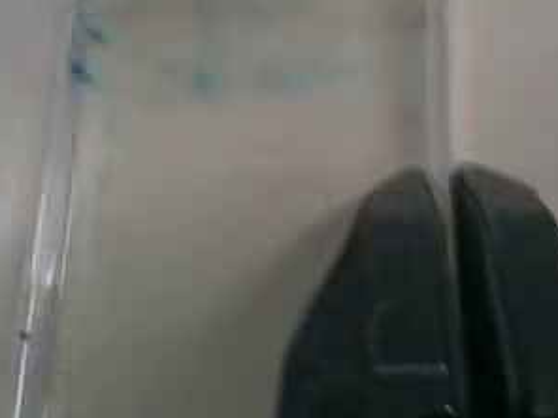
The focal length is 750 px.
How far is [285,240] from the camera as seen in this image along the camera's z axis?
0.11m

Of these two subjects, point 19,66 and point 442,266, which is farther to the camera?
point 19,66

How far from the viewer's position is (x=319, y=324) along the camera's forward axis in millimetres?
67

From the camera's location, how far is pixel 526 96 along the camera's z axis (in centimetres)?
10.2

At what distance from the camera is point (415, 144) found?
0.11 metres

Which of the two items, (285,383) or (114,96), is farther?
(114,96)

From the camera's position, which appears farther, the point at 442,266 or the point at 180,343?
the point at 180,343

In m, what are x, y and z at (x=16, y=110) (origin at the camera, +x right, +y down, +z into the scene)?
(-0.040, -0.015, 0.119)

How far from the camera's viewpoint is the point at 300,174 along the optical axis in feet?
0.35

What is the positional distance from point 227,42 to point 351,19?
0.064 ft

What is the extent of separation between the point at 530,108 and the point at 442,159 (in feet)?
0.05

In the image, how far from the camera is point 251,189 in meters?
0.11

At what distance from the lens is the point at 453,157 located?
104 millimetres

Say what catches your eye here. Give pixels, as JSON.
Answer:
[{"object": "clear plastic phone case", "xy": [242, 110]}]

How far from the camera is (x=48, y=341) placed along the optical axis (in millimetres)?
108

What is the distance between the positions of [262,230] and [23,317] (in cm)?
3.6

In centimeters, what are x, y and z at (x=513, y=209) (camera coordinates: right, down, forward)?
(2.6, 0.0, 8.0)
